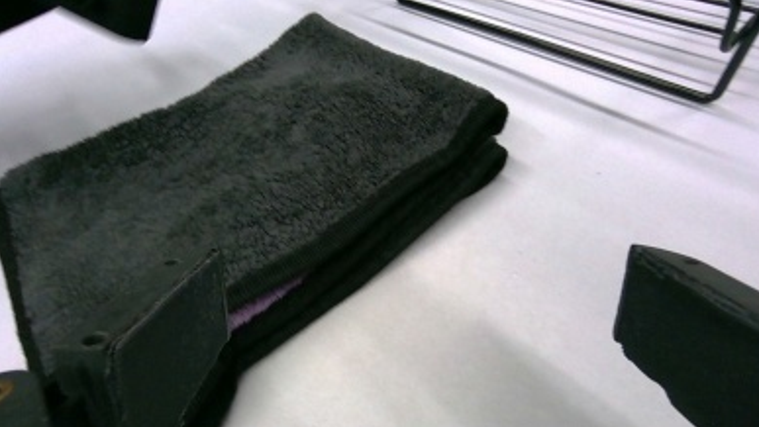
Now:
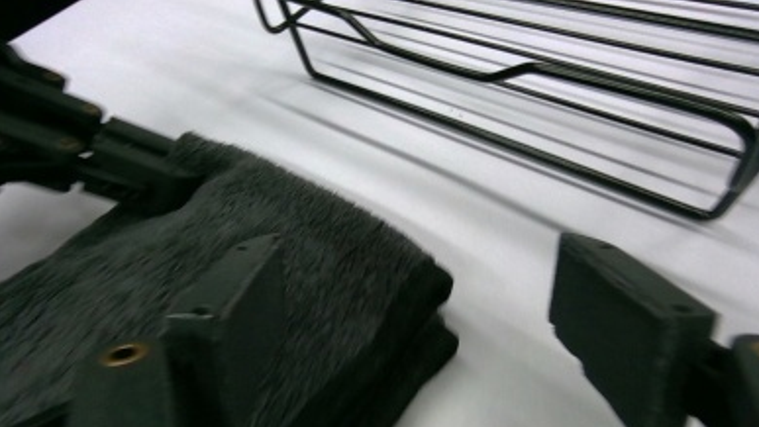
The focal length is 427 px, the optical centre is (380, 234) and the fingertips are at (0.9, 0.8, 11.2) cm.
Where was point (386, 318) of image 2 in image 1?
[457, 131]
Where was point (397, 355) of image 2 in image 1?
[461, 158]
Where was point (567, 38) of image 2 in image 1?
out of view
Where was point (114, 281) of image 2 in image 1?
[255, 105]
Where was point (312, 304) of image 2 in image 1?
[401, 125]
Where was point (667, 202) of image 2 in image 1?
[676, 89]
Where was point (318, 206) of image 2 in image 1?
[408, 69]
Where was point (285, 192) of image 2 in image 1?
[381, 61]
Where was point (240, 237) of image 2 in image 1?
[349, 85]
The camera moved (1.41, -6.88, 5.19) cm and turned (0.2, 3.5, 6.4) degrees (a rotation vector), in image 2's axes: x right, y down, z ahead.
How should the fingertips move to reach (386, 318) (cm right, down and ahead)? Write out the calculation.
Match in image 1: (457, 131)
Lens distortion: small
Without the rotation = (457, 131) rotated by (-0.2, -3.5, -6.4) degrees = (419, 127)
Disparity in y = 127 − 318 = -191 px
Pixels from centre = 127 − 234 = -107 px
Depth = (focal length × move down − pixels from centre × move ahead) / disparity = (427 × (-6.88) − (-107) × 5.19) / (-191) = (-2937.76 − (-555.33)) / (-191) = -2382.43 / (-191) = 12.5 cm
Right of the camera = (x − centre x) × depth / focal length = (386 − 380) × 12.5 / 427 = 0.2 cm
Down from the camera = (y − centre y) × depth / focal length = (318 − 234) × 12.5 / 427 = 2.5 cm
From the fingertips = (right, down, depth) − fingertips = (0.2, 2.5, 12.5) − (0.9, 0.8, 11.2) = (-0.7, 1.7, 1.3) cm
Between the fingers? no
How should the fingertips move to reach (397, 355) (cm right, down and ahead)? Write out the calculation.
Match in image 1: (461, 158)
Lens distortion: small
Without the rotation = (461, 158) rotated by (-0.2, -3.5, -6.4) degrees = (425, 153)
Disparity in y = 153 − 355 = -202 px
Pixels from centre = 153 − 234 = -81 px
Depth = (focal length × move down − pixels from centre × move ahead) / disparity = (427 × (-6.88) − (-81) × 5.19) / (-202) = (-2937.76 − (-420.39)) / (-202) = -2517.37 / (-202) = 12.5 cm
Right of the camera = (x − centre x) × depth / focal length = (397 − 380) × 12.5 / 427 = 0.5 cm
Down from the camera = (y − centre y) × depth / focal length = (355 − 234) × 12.5 / 427 = 3.5 cm
From the fingertips = (right, down, depth) − fingertips = (0.5, 3.5, 12.5) − (0.9, 0.8, 11.2) = (-0.4, 2.7, 1.3) cm
Between the fingers? no
